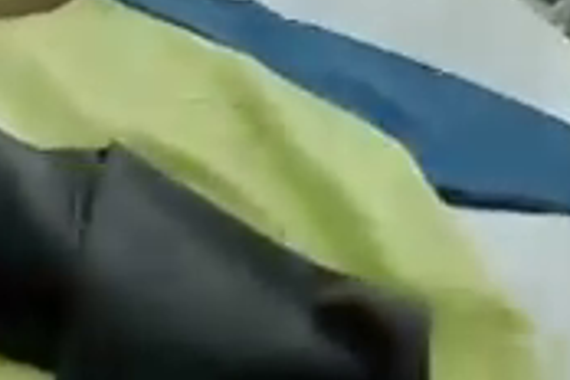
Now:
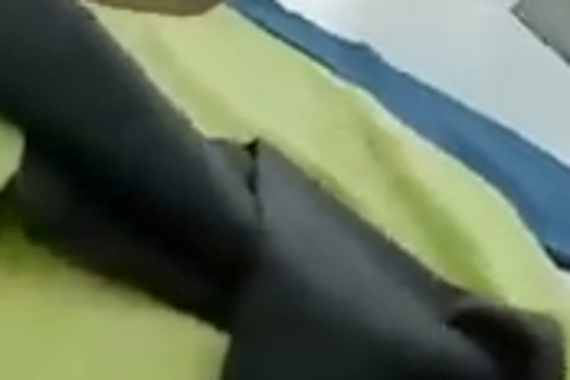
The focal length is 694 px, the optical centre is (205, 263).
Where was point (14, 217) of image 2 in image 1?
out of view
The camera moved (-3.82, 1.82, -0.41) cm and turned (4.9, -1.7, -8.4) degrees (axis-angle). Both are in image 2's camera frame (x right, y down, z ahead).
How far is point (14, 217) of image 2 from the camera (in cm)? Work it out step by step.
In image 1: out of view, so can't triangulate
Estimated depth ≈ 16.9 cm
